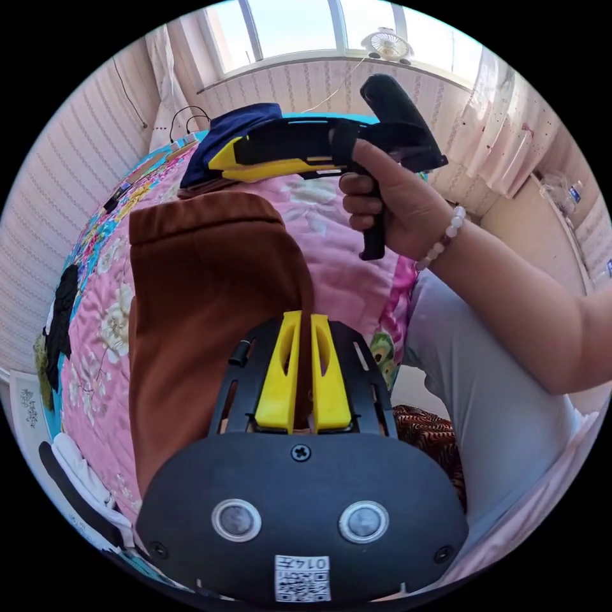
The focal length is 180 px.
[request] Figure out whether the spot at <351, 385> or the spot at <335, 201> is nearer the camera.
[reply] The spot at <351, 385>
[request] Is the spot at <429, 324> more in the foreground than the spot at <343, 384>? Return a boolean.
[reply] False
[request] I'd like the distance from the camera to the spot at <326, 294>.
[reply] 228 mm
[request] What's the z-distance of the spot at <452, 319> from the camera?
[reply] 199 mm
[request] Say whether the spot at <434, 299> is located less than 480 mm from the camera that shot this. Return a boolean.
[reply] True
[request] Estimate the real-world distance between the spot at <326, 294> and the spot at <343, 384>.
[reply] 163 mm
